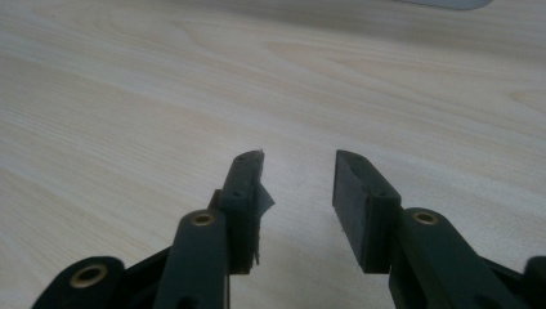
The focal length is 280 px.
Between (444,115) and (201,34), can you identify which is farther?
(201,34)

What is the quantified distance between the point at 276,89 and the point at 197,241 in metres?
0.132

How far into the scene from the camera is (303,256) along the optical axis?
13.2 centimetres

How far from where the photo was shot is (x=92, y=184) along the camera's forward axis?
168mm

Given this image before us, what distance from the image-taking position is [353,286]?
0.404 feet

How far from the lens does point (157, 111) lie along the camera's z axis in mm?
185

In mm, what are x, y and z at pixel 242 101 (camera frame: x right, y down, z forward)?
(-19, -34, 178)

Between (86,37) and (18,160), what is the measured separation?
0.112 m

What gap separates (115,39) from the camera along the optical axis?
225mm

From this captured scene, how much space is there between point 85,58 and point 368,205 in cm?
24.4

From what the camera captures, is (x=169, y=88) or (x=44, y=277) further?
(x=169, y=88)

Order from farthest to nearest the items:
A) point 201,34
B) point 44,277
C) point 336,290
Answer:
1. point 201,34
2. point 44,277
3. point 336,290

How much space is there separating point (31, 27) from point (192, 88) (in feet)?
0.619

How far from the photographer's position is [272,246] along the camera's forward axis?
136 millimetres

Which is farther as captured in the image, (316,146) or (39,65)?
(39,65)

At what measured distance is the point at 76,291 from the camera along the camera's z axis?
5.1 centimetres

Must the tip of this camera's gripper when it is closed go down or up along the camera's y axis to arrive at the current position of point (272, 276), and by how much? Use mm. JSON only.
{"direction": "down", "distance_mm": 50}

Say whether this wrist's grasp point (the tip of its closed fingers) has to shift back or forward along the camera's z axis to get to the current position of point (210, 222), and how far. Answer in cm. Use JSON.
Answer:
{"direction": "back", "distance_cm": 4.4}

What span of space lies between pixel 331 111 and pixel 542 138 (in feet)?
0.339

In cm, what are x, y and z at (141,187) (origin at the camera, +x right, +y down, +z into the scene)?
(-7.6, 1.9, 16.2)

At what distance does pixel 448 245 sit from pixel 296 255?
0.268ft

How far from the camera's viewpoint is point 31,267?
0.150 meters

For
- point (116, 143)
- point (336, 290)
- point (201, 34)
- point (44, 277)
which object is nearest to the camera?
point (336, 290)

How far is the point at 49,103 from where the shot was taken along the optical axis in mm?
205

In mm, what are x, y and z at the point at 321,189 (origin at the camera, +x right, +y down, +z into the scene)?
(25, 18, 145)

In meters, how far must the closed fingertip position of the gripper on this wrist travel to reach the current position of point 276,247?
0.046

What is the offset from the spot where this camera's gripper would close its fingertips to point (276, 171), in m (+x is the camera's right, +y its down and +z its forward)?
(-0.007, 0.003, 0.041)
